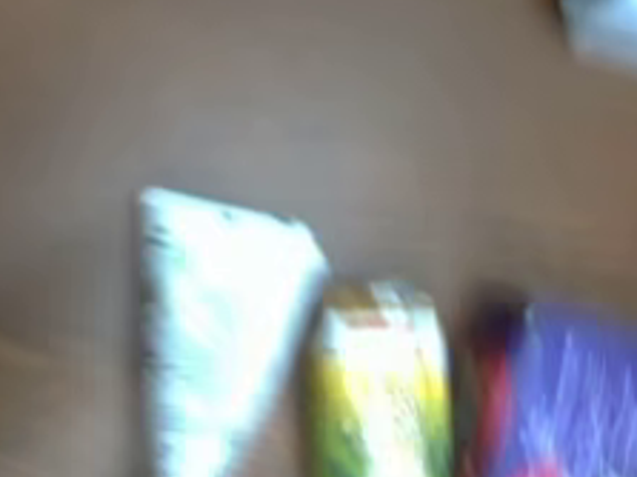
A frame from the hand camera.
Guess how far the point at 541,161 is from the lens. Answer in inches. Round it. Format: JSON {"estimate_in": 18}
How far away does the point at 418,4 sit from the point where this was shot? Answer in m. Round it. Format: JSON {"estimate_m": 0.45}
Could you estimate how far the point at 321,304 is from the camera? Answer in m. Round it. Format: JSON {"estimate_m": 0.43}
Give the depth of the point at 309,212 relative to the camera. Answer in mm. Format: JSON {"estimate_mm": 430}
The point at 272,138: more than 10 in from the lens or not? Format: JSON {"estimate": true}
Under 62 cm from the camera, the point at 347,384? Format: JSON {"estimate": true}
